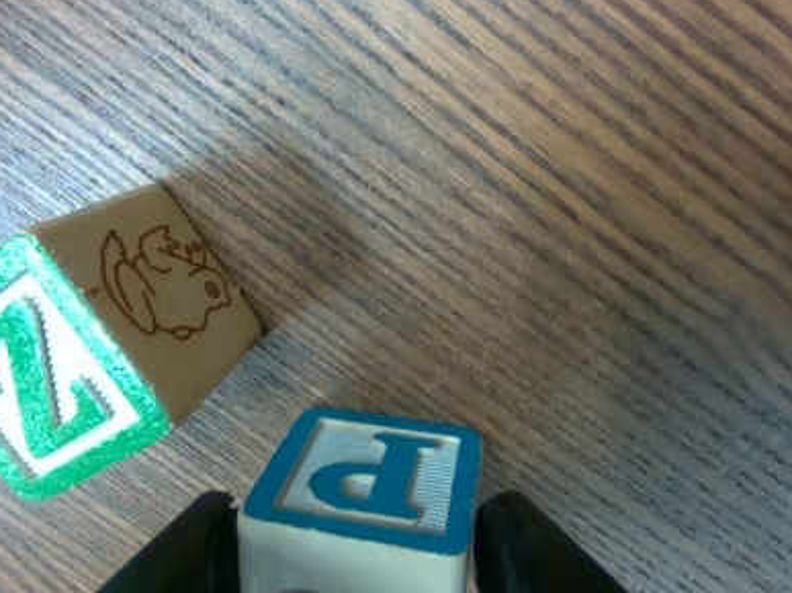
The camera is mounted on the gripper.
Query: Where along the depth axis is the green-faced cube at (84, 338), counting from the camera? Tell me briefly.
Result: Its depth is about 78 mm.
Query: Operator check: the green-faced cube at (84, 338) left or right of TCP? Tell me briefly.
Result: I'd say left.
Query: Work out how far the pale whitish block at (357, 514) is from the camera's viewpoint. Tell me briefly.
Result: It's about 85 mm away.
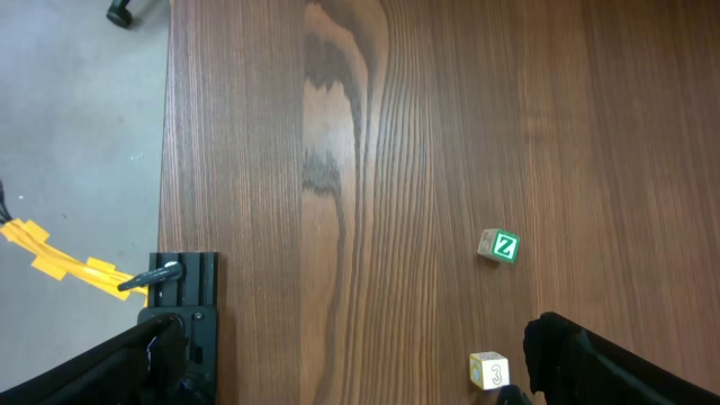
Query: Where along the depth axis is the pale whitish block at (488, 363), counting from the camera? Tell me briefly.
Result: Its depth is about 380 mm.
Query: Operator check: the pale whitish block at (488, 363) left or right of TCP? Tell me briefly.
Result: I'd say right.
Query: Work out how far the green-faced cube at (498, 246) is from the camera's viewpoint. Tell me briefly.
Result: It's about 397 mm away.
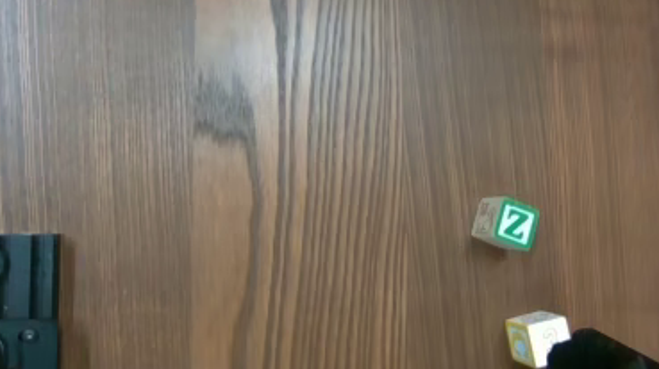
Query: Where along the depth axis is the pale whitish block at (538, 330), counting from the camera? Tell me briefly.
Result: Its depth is about 398 mm.
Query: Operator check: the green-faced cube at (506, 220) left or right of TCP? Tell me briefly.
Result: I'd say right.
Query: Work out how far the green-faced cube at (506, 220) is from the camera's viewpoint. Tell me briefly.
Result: It's about 398 mm away.
